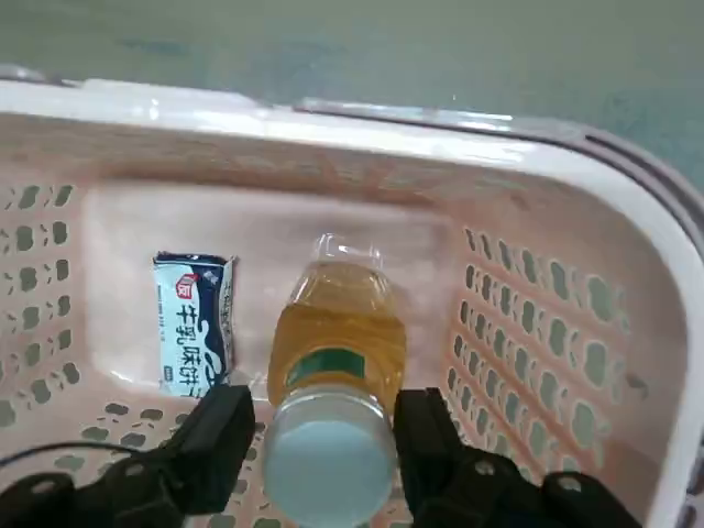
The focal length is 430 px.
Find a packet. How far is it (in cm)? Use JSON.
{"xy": [195, 321], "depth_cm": 25.6}
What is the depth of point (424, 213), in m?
0.264
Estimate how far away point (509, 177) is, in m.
0.108
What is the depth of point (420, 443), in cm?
10.3
